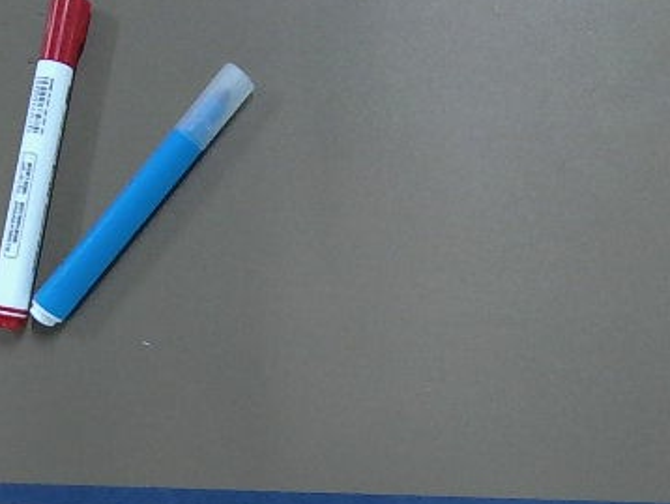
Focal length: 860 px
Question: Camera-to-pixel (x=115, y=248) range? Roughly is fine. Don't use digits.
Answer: fourteen inches

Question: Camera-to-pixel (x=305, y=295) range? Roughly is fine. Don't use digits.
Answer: fourteen inches

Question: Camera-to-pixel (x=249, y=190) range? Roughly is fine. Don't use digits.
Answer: fourteen inches

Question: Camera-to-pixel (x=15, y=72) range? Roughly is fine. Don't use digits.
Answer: fifteen inches

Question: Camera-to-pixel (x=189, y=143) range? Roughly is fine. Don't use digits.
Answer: fourteen inches

